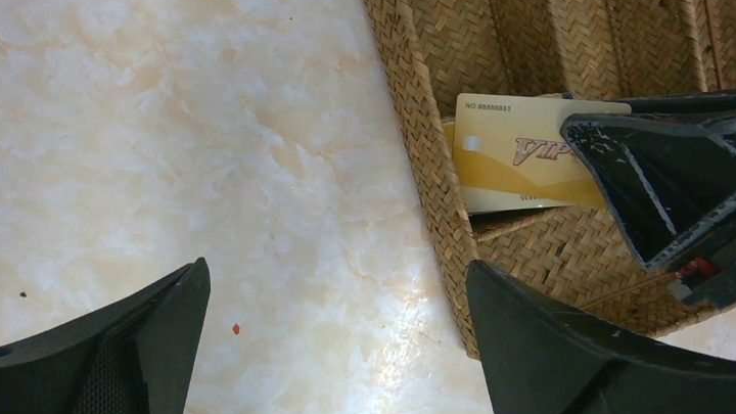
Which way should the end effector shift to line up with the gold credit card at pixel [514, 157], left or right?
Right.
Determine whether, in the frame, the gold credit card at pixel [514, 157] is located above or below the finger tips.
Above.
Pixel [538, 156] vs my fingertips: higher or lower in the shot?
Higher.
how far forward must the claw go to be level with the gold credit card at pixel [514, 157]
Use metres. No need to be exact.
Around 0.10 metres.
